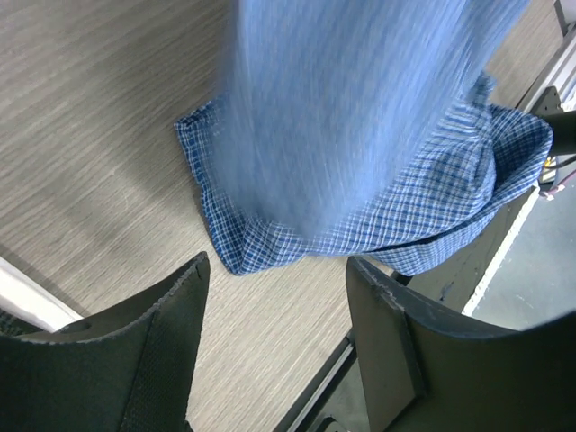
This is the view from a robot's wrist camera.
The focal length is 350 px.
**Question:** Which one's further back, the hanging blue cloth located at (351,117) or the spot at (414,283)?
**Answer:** spot at (414,283)

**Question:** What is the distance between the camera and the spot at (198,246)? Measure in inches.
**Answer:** 11.0

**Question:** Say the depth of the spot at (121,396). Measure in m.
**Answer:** 0.066

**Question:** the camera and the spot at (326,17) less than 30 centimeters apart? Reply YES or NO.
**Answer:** YES

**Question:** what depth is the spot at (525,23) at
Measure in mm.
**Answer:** 533

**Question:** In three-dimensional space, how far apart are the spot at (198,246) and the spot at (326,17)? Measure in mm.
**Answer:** 199

